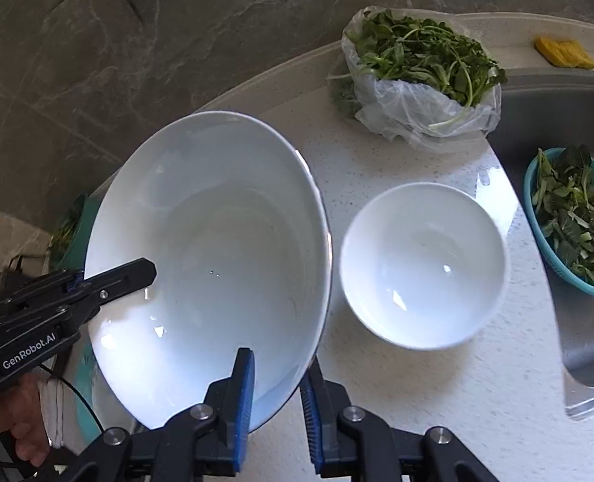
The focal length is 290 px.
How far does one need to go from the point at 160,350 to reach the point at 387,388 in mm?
173

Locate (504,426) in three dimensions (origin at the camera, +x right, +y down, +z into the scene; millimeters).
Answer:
(165, 130, 144)

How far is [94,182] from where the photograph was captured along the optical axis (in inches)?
20.78

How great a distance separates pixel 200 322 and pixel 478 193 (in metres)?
0.26

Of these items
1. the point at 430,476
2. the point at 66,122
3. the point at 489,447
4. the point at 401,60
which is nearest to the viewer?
the point at 430,476

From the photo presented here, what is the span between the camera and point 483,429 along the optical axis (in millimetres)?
152

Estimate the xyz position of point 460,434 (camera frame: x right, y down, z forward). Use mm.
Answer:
(131, 140, 158)

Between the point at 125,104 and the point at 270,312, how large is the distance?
448mm

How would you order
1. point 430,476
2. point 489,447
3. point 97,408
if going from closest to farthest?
point 430,476, point 489,447, point 97,408

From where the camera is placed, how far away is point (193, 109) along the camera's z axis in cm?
42.6

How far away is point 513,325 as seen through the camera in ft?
0.58

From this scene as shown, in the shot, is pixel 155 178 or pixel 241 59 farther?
pixel 241 59

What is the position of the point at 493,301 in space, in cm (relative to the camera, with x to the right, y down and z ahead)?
(12.4, 3.2, 14.8)

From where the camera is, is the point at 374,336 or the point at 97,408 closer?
the point at 374,336

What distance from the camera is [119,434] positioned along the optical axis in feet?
0.18

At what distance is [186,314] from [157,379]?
45 mm

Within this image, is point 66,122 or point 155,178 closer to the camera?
point 155,178

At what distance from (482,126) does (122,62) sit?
47.0cm

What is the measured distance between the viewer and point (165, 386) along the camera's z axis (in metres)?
0.14

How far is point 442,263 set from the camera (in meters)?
0.22

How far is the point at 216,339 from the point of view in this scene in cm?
15.6

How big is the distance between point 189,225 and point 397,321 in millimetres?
167

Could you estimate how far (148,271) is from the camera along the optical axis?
6.59 inches
